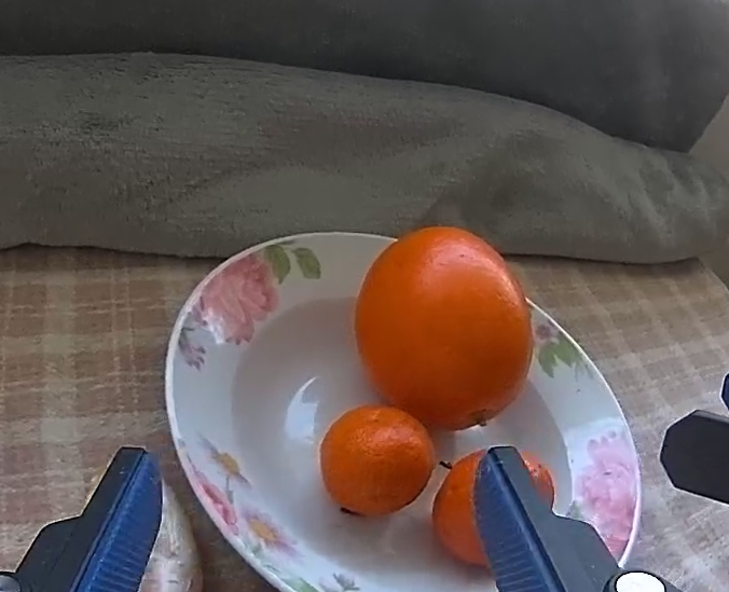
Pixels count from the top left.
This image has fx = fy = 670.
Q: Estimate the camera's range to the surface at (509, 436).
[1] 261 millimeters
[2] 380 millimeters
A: 1
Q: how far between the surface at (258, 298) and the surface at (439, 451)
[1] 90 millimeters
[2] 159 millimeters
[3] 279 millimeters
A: 1
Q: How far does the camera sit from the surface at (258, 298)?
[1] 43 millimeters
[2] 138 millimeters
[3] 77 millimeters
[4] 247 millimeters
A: 4
